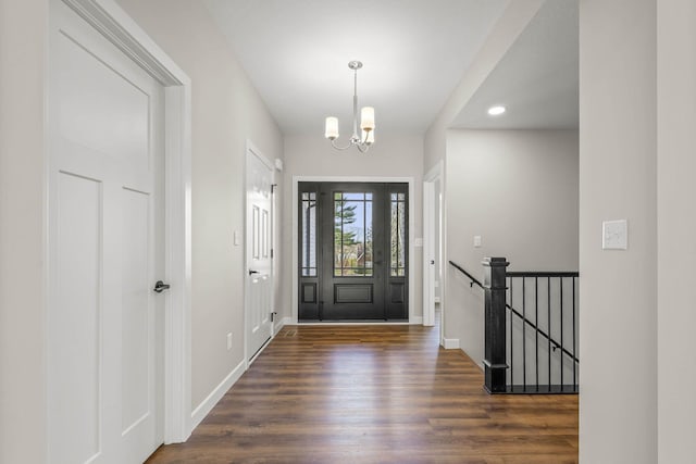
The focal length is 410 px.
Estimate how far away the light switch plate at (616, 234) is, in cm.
156.4
